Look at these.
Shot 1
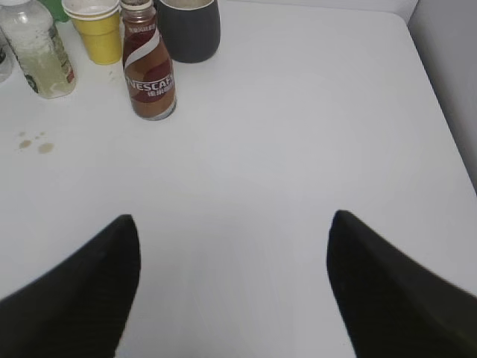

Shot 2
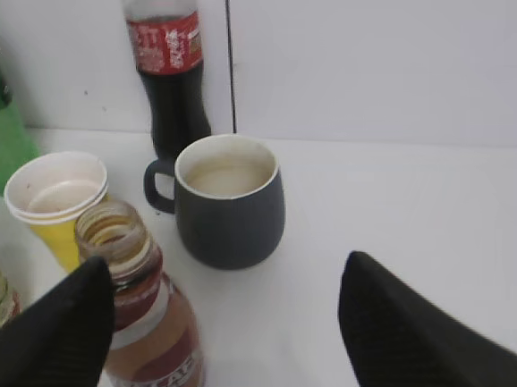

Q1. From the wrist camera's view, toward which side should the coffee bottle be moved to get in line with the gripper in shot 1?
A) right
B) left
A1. A)

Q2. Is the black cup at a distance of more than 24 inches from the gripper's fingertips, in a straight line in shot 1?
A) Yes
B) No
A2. B)

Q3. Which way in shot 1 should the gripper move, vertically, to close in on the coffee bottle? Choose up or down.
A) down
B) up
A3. B)

